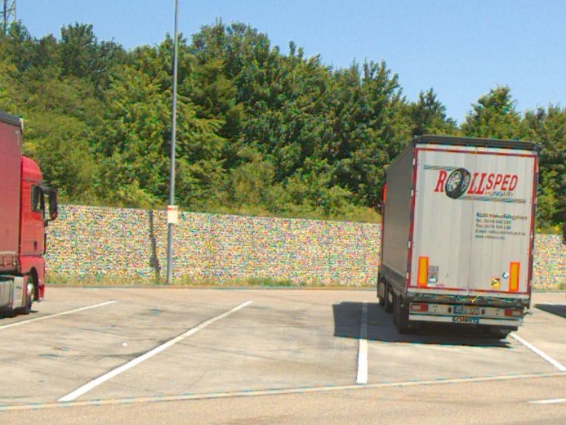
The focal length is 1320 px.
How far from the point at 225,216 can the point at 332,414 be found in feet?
122

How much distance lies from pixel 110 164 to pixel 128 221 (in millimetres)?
3283

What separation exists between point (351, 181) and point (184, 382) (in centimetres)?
4238

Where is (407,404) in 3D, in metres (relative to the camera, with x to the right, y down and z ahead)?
(1.46, 2.15, 15.42)

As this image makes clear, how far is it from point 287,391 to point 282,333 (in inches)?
402

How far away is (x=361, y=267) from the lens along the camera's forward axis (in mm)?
55657

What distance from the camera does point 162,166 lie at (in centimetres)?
5230

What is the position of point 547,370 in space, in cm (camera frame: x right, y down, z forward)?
(447, 254, 2196)

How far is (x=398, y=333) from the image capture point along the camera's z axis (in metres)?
29.2

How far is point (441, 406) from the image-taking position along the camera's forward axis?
15243 mm

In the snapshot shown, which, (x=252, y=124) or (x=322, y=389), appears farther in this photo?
(x=252, y=124)

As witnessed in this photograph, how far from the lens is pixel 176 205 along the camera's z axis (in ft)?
158

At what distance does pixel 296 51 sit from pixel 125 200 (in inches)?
572

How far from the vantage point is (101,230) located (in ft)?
156

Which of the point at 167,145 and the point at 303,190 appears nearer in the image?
the point at 167,145

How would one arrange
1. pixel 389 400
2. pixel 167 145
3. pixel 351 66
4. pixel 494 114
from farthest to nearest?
pixel 494 114, pixel 351 66, pixel 167 145, pixel 389 400

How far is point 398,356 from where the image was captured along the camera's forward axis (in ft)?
75.9

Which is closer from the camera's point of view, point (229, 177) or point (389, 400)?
point (389, 400)

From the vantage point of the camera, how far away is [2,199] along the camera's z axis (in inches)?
1075

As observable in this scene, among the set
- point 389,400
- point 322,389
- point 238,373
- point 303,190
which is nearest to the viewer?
point 389,400

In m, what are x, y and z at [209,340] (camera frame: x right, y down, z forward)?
(-1.38, 2.30, 24.99)

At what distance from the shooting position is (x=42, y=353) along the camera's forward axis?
21.1 metres

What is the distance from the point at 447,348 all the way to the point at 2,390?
11.4 meters
